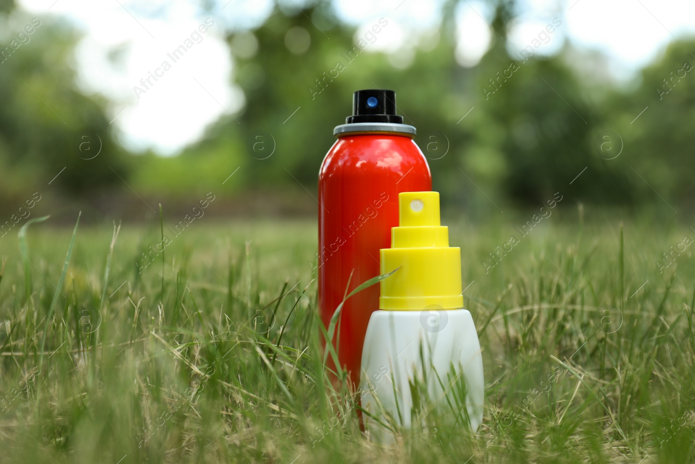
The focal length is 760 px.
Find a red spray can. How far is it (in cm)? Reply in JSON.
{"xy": [361, 211], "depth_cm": 33.1}
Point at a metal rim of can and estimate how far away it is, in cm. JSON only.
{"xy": [374, 128], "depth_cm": 33.7}
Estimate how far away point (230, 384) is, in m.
0.300
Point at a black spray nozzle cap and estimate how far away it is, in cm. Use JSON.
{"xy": [374, 107], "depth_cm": 34.1}
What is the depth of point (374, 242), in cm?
33.2
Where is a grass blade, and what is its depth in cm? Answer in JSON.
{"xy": [59, 286], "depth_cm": 31.6}
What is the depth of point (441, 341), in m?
0.302
